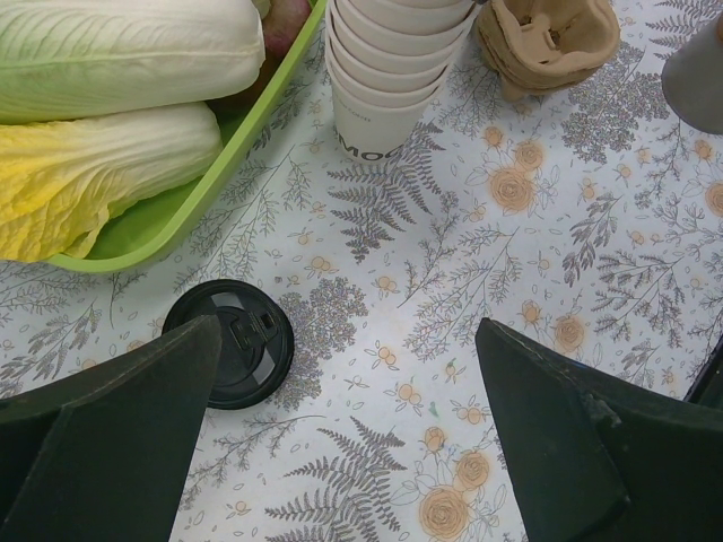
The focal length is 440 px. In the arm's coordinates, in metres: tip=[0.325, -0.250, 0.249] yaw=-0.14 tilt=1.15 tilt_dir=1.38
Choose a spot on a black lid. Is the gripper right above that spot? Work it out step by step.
Black lid: at (257, 349)
Going straight down, the gripper lands at: (323, 368)
Gap right in the picture ≈ -0.052 m
Gap up in the picture ≈ 0.011 m
Picture right, in the arm's axes = (cos(yaw), sin(yaw)) = (cos(-0.14), sin(-0.14)) = (0.990, -0.140)
Picture up, in the arm's axes = (-sin(yaw), cos(yaw)) = (0.140, 0.990)
Move = gap right · picture right + gap up · picture up = -0.052 · (0.990, -0.140) + 0.011 · (0.140, 0.990) = (-0.050, 0.018) m
Goal = tip + move = (0.325, -0.250) + (-0.050, 0.018) = (0.275, -0.232) m
Length of the move = √((-0.050)² + 0.018²) = 0.053 m
Lined up (within 0.02 m)? 0.053 ≥ 0.02, so no
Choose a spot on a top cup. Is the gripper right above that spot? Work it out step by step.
Top cup: at (418, 22)
Going straight down, the gripper lands at: (323, 368)
Gap right in the picture ≈ 0.038 m
Gap up in the picture ≈ 0.164 m
Picture right, in the arm's axes = (cos(yaw), sin(yaw)) = (cos(-0.14), sin(-0.14)) = (0.990, -0.140)
Picture up, in the arm's axes = (-sin(yaw), cos(yaw)) = (0.140, 0.990)
Move = gap right · picture right + gap up · picture up = 0.038 · (0.990, -0.140) + 0.164 · (0.140, 0.990) = (0.061, 0.157) m
Goal = tip + move = (0.325, -0.250) + (0.061, 0.157) = (0.386, -0.093) m
Length of the move = √(0.061² + 0.157²) = 0.168 m
Lined up (within 0.02 m)? 0.168 ≥ 0.02, so no
